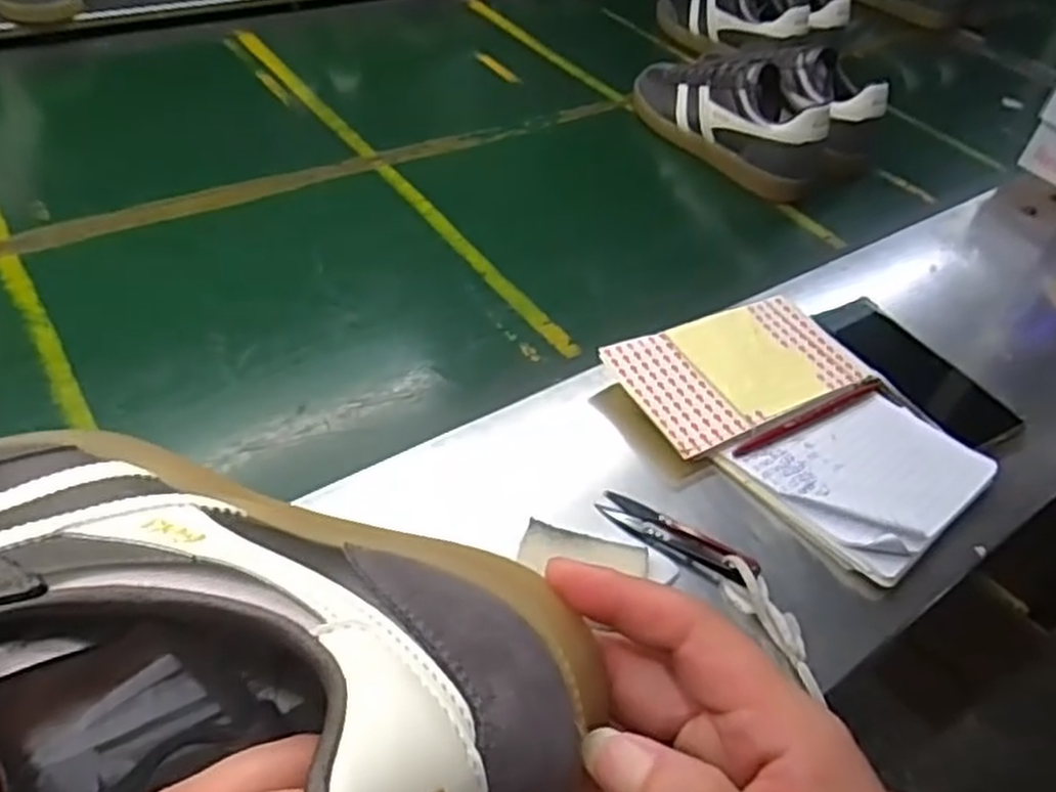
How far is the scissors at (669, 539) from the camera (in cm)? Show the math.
Edges: (604, 496), (759, 574)
Physical span across the line of sight ≈ 10.7 cm
Apparent span = √((759 - 604)² + (574 - 496)²) = 174 px
Focal length ≈ 800 px
Distance = focal length · physical span / apparent span = 800 · 10.7 / 174 = 49.2 cm
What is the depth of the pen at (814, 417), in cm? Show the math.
Edges: (733, 454), (881, 381)
Physical span across the line of sight ≈ 11.8 cm
Apparent span = √((881 - 733)² + (454 - 381)²) = 165 px
Distance = focal length · physical span / apparent span = 800 · 11.8 / 165 = 57.2 cm
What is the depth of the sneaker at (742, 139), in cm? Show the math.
Edges: (645, 68), (818, 174)
Physical span across the line of sight ≈ 22.7 cm
Apparent span = √((818 - 645)² + (174 - 68)²) = 203 px
Distance = focal length · physical span / apparent span = 800 · 22.7 / 203 = 89.5 cm
